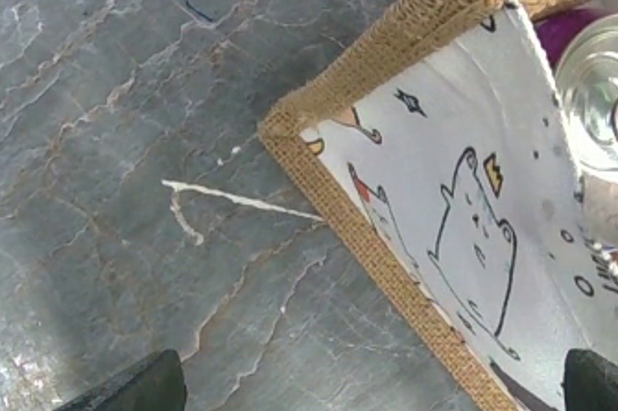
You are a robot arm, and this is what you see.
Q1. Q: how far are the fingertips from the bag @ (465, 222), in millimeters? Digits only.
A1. 46

